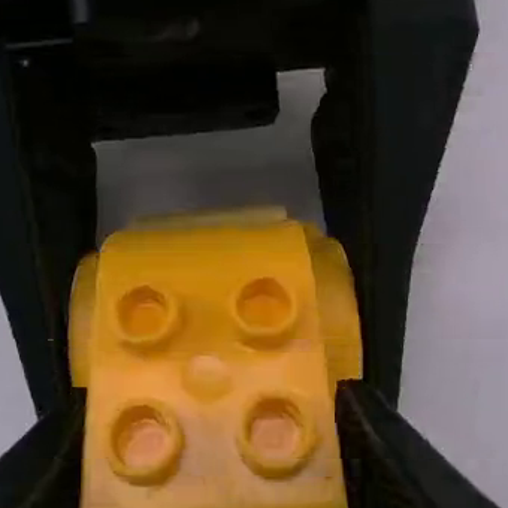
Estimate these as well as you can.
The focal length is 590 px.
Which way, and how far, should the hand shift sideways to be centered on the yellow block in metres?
left 0.002 m
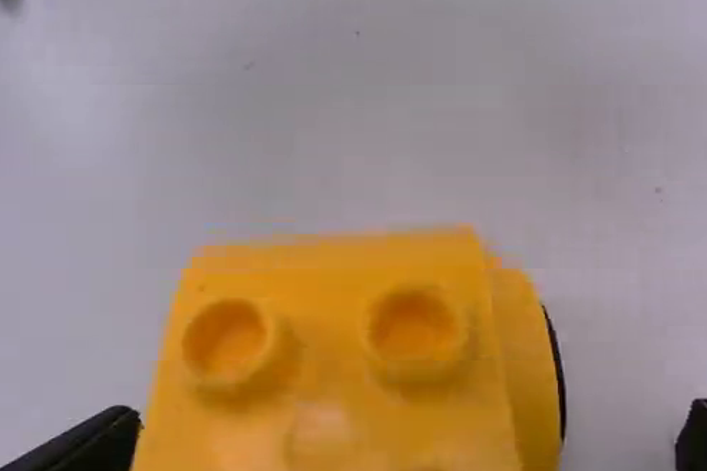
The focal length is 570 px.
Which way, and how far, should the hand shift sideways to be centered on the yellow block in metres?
left 0.007 m
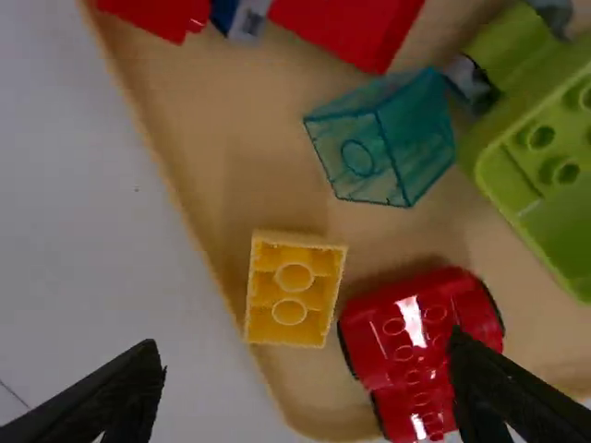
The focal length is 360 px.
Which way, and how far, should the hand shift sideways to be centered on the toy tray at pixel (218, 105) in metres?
left 0.030 m
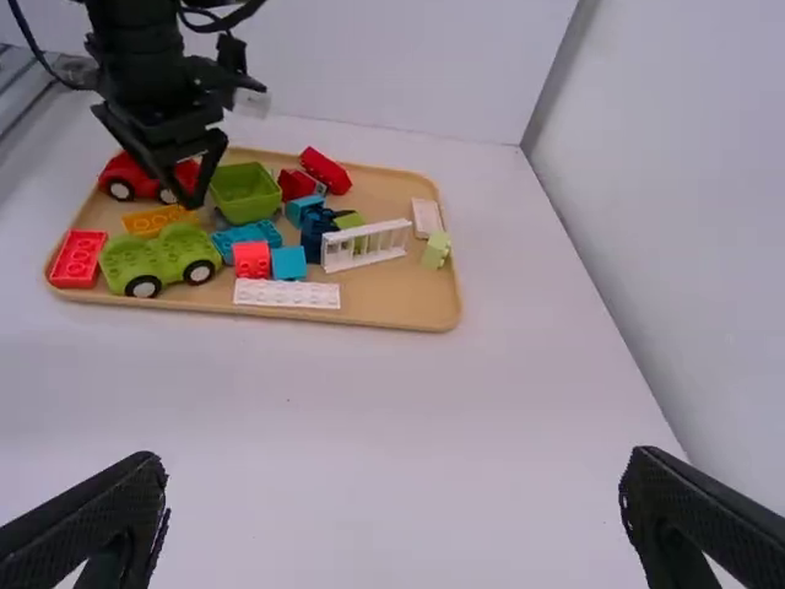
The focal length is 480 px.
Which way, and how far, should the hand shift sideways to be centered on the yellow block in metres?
left 0.238 m
